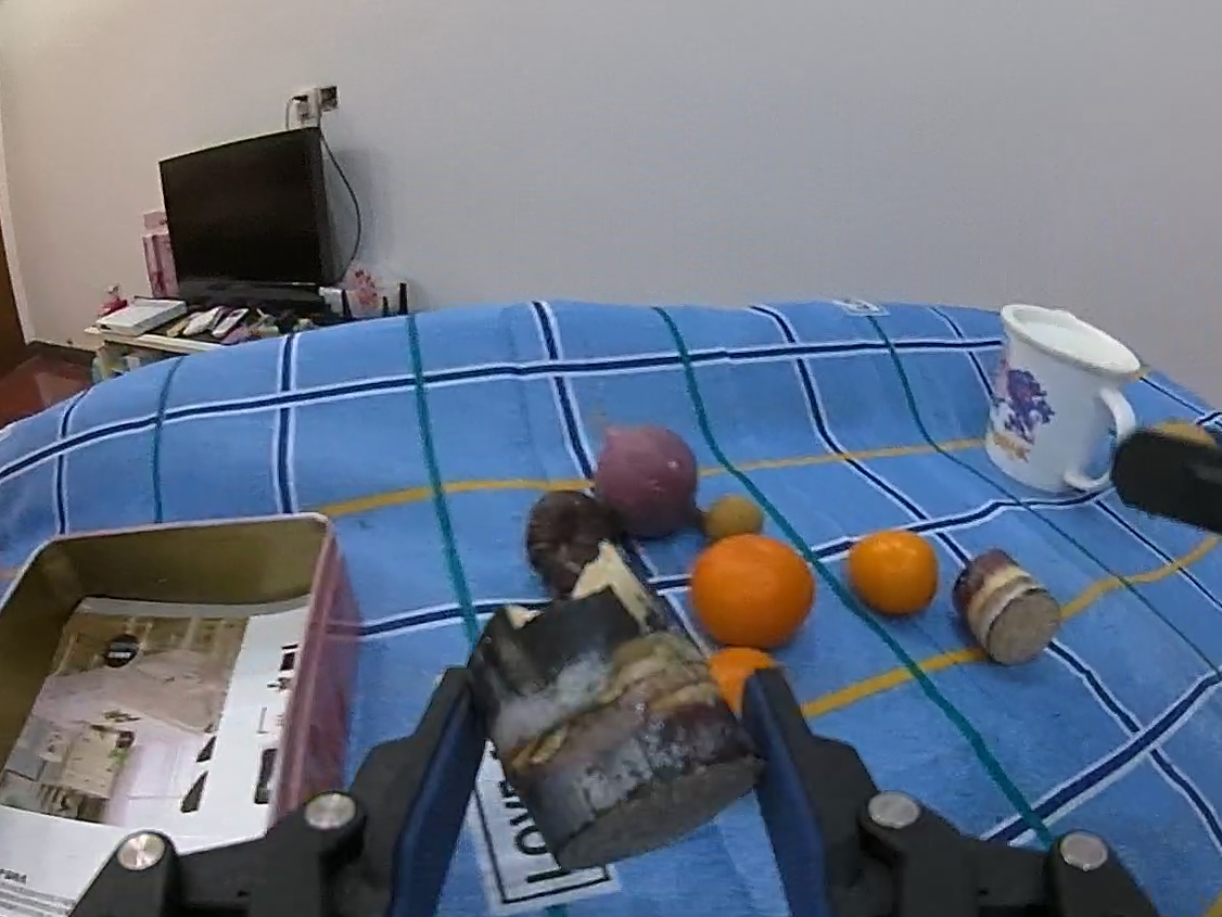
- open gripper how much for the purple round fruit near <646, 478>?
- That'd be about 46 mm.
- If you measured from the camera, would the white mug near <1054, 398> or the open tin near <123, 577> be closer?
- The open tin is the nearer one.
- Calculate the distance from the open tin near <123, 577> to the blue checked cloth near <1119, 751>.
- The distance is about 422 mm.
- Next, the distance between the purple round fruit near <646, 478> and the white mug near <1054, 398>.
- approx 255 mm
